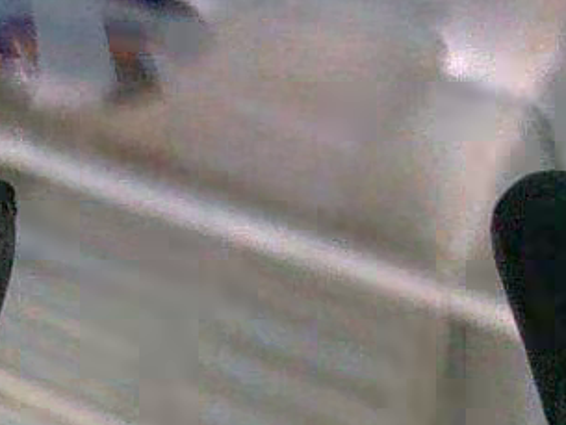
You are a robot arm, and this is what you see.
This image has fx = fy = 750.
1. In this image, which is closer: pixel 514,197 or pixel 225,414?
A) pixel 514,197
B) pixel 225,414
A) pixel 514,197
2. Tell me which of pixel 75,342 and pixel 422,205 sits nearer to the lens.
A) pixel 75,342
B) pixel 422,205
A) pixel 75,342
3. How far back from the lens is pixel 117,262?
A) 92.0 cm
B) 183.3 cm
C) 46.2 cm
C) 46.2 cm
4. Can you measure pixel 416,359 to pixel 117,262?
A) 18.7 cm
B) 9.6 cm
A) 18.7 cm
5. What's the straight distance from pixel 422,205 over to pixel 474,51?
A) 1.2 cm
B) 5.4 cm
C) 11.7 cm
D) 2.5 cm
C) 11.7 cm
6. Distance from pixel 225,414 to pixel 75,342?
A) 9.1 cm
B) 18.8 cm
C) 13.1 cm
A) 9.1 cm
